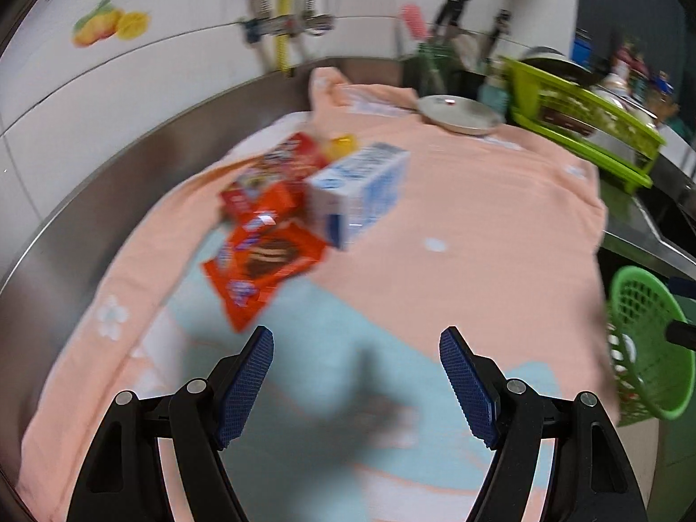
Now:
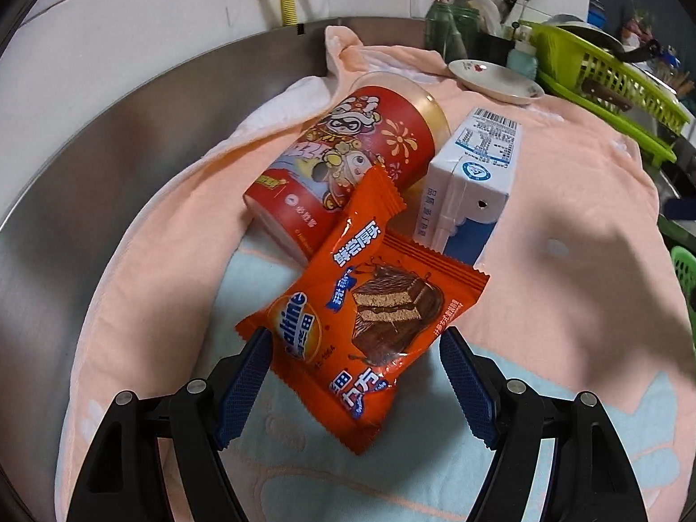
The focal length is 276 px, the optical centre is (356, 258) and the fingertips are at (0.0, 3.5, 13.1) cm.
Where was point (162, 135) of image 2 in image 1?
[179, 154]
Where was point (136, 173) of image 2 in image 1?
[161, 177]
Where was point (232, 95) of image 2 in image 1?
[229, 128]
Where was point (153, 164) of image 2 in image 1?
[172, 172]
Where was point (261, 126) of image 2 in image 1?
[244, 152]
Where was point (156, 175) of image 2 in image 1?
[173, 179]
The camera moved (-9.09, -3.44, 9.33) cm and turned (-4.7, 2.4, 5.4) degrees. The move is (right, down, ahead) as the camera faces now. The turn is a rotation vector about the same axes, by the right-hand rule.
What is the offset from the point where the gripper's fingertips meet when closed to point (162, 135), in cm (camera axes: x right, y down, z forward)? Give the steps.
Match in image 1: (179, 154)
Lens distortion: too large to triangulate
Depth by eye ≈ 15.3 cm
Right of the camera ≈ -14.5 cm
Down from the camera ≈ -9.2 cm
Offset = (right, down, depth) - fingertips = (-14.5, -9.2, 15.3) - (0.0, 3.5, 13.1) = (-14.5, -12.7, 2.2) cm
Between the fingers? no
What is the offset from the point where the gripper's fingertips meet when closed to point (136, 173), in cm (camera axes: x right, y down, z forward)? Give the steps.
Match in image 1: (161, 177)
Lens distortion: too large to triangulate
Depth by eye ≈ 13.9 cm
Right of the camera ≈ -15.2 cm
Down from the camera ≈ -5.9 cm
Offset = (right, down, depth) - fingertips = (-15.2, -5.9, 13.9) - (0.0, 3.5, 13.1) = (-15.2, -9.4, 0.8) cm
Between the fingers? no
